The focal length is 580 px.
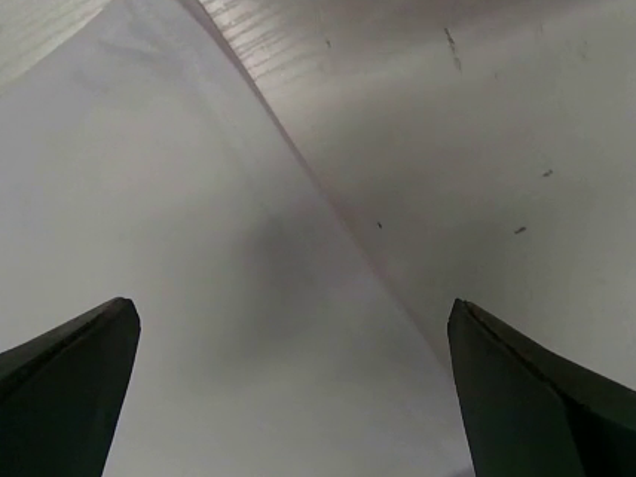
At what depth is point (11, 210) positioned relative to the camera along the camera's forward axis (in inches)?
8.31

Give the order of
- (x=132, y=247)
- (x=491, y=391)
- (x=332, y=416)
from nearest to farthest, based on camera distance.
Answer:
(x=491, y=391), (x=132, y=247), (x=332, y=416)

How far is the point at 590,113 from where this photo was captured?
19.9 cm

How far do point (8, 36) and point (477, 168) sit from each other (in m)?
0.166

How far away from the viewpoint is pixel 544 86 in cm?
19.7

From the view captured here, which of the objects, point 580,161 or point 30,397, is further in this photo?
point 580,161

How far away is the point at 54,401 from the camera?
103mm

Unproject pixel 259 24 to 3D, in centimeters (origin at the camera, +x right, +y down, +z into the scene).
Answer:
(-1.9, -7.0, 19.2)

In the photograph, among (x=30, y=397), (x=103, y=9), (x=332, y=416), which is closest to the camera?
(x=30, y=397)

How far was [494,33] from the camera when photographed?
0.192 meters

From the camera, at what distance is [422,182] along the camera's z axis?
8.13 inches

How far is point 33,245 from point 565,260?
197 mm

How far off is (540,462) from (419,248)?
126mm

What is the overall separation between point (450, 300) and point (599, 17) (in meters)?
0.109

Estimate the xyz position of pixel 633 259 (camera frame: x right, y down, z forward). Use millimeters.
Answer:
(117, 8, 214)

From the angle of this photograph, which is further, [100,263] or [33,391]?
[100,263]

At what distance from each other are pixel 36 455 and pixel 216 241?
4.84 inches

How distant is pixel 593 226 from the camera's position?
211mm

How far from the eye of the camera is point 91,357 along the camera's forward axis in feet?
0.393

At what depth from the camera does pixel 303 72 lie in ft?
0.644

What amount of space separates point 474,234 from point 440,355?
5.0 centimetres

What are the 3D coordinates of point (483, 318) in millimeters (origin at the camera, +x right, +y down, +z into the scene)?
(37, 18, 129)

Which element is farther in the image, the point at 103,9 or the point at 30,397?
the point at 103,9
